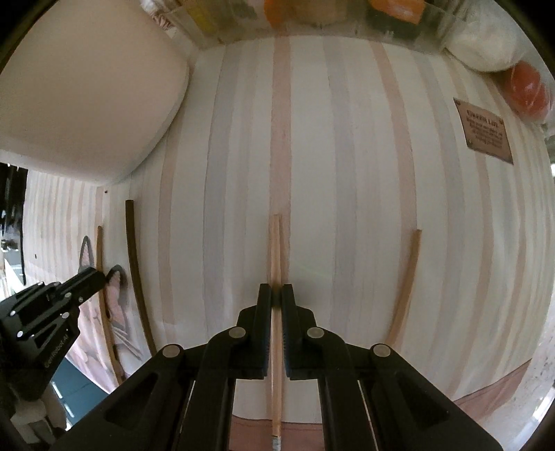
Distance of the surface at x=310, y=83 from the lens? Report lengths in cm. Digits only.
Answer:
12.9
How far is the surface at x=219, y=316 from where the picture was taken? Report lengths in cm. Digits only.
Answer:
14.3
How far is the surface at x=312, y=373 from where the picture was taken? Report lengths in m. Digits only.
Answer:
0.060
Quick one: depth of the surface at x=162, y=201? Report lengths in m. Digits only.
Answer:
0.148
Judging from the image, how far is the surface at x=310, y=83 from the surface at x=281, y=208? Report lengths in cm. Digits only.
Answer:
10.0
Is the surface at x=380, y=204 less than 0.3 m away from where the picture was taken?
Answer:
Yes
